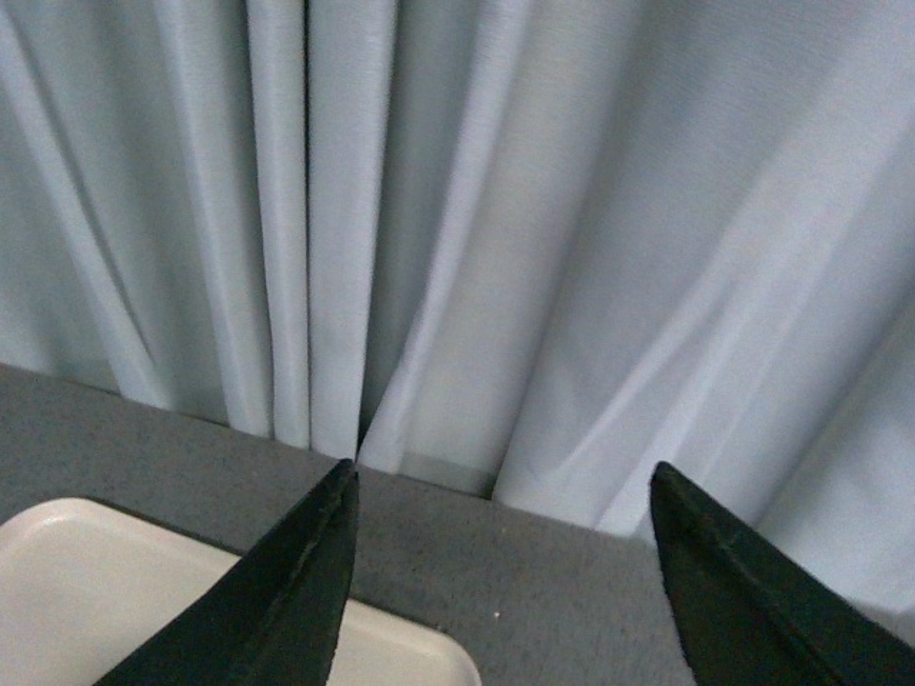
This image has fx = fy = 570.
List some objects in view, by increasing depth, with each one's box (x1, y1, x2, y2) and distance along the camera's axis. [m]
1. white curtain: [0, 0, 915, 613]; 0.310 m
2. beige plastic tray: [0, 499, 480, 686]; 0.344 m

